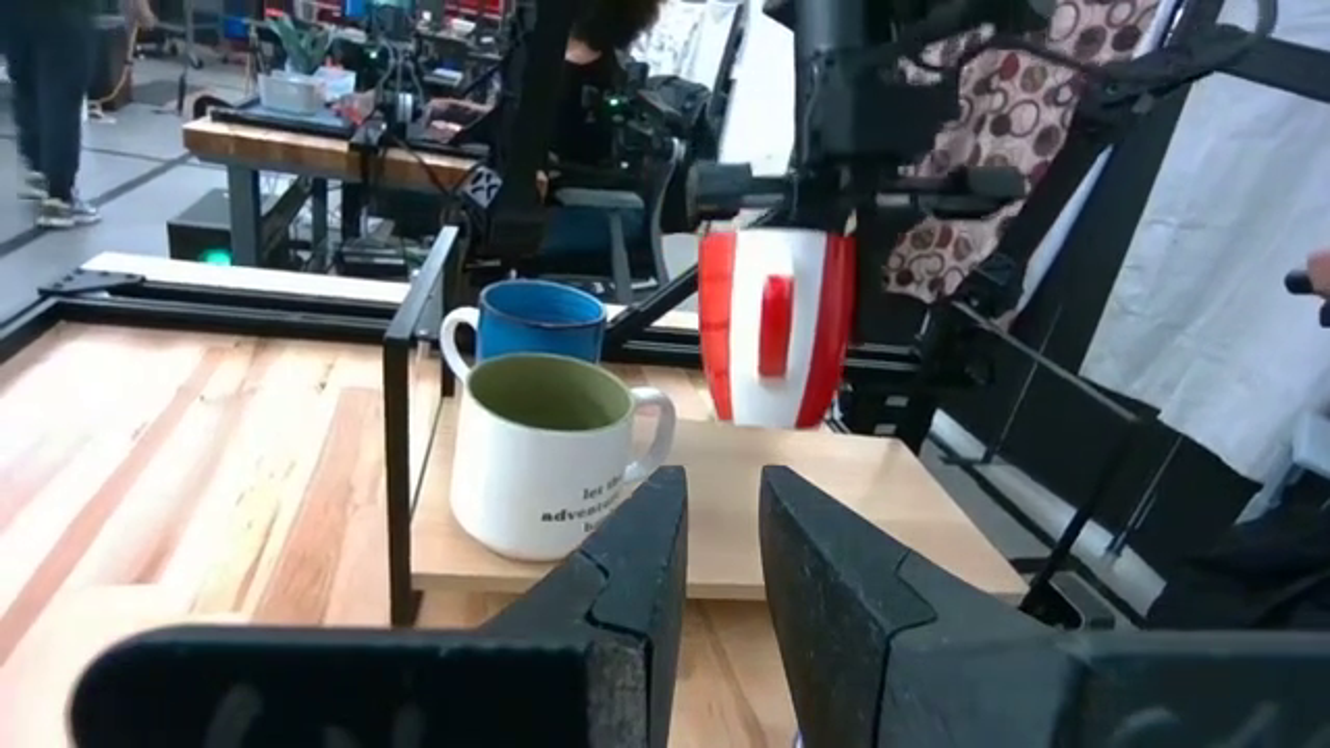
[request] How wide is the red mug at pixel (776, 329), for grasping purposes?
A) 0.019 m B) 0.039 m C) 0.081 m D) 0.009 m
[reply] C
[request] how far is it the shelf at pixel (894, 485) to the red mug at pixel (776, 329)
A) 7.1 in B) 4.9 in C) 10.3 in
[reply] C
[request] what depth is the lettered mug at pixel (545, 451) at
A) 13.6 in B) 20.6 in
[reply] A
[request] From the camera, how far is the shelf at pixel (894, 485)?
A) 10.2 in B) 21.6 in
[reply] B
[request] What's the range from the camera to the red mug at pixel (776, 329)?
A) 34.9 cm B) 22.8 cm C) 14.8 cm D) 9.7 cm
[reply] A
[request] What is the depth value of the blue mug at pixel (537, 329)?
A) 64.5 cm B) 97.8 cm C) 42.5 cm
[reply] C
